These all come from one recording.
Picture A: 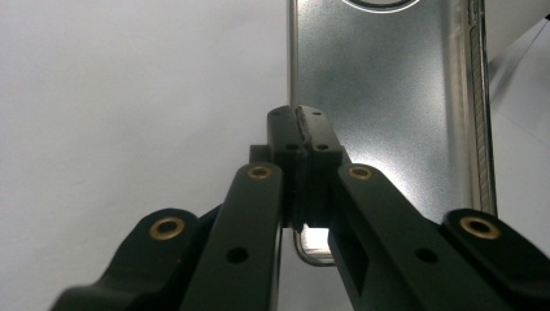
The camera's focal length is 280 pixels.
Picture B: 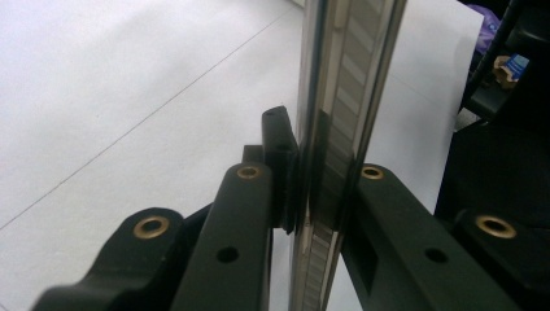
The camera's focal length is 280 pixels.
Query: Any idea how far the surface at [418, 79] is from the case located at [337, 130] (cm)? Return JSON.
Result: {"value_cm": 27.2}
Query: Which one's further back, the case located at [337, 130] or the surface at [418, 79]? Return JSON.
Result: {"value": "surface at [418, 79]"}
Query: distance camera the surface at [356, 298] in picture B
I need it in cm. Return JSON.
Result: {"value_cm": 16.1}
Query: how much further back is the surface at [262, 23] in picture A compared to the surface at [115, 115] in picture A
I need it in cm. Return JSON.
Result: {"value_cm": 8.0}
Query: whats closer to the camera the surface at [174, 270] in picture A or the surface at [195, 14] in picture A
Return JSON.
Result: {"value": "surface at [174, 270] in picture A"}
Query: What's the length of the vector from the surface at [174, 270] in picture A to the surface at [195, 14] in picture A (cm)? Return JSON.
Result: {"value_cm": 26.3}
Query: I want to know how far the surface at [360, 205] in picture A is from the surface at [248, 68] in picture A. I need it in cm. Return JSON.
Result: {"value_cm": 19.9}
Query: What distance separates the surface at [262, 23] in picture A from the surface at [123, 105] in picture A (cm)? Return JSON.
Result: {"value_cm": 15.2}
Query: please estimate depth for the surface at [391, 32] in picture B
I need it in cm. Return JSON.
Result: {"value_cm": 5.2}
